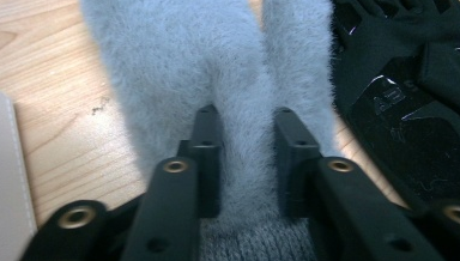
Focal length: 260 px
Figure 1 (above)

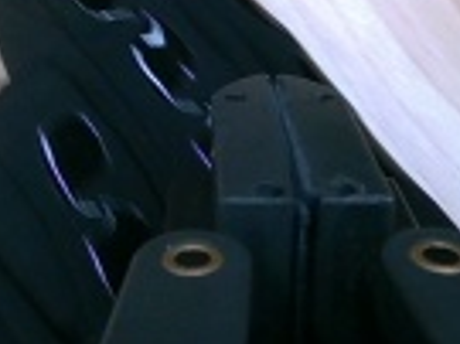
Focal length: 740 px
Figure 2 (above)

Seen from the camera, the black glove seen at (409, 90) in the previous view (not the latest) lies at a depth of 13 cm.
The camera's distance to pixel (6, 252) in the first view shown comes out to 10 cm.
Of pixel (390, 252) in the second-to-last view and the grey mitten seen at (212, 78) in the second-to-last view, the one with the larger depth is the grey mitten seen at (212, 78) in the second-to-last view.
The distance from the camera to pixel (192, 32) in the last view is 14 cm.
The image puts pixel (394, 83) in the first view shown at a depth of 13 cm.
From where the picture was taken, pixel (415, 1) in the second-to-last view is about 14 cm away.
